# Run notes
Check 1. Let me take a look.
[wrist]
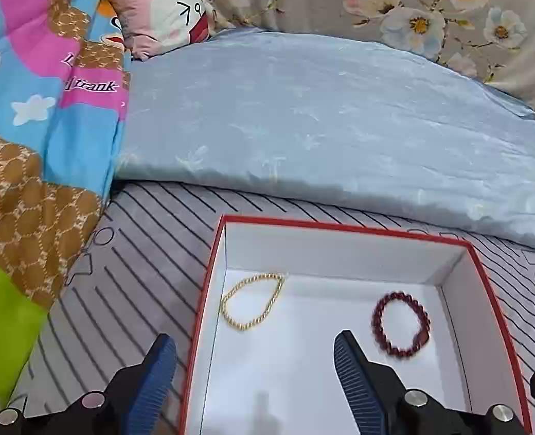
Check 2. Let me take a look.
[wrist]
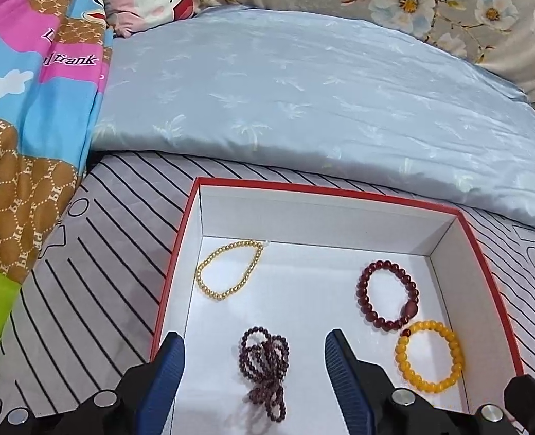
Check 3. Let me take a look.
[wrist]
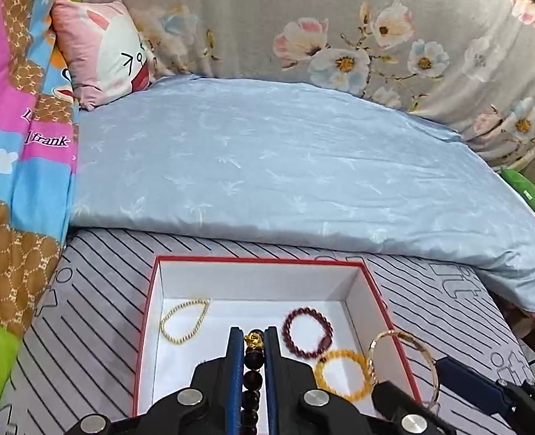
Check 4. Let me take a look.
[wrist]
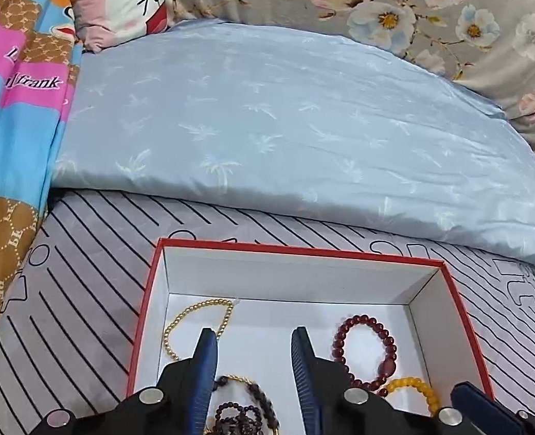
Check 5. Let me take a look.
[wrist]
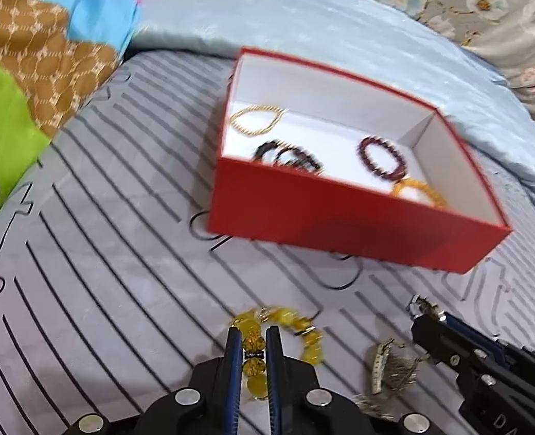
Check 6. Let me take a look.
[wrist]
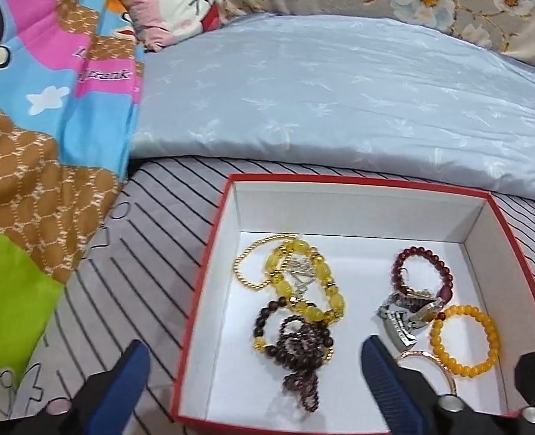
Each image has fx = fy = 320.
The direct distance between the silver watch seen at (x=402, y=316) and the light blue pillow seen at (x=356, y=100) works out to 0.319m.
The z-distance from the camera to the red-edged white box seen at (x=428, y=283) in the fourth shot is 0.251m.
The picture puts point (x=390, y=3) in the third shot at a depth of 0.843m.
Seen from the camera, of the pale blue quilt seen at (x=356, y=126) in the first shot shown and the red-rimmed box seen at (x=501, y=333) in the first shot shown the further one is the pale blue quilt.
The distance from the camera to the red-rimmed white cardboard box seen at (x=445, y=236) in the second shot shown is 0.261m.
